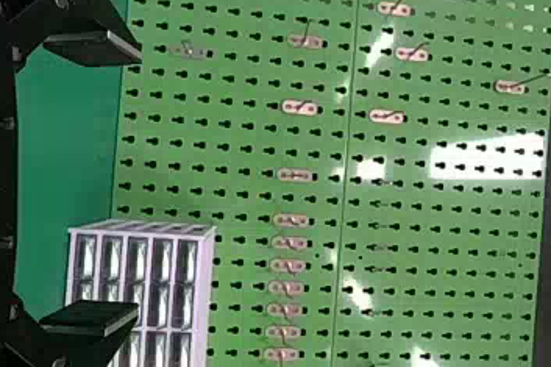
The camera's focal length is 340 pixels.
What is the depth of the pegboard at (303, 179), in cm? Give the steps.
Actual span ≈ 98.7 cm
Edges: (114, 179), (543, 179)
Span in pixels = 543 - 114 = 429 px
Distance = focal length × actual span / span in pixels = 340 × 98.7 / 429 = 78.2 cm
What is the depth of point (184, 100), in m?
0.745
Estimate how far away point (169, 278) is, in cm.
57.1
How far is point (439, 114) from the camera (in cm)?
78.1
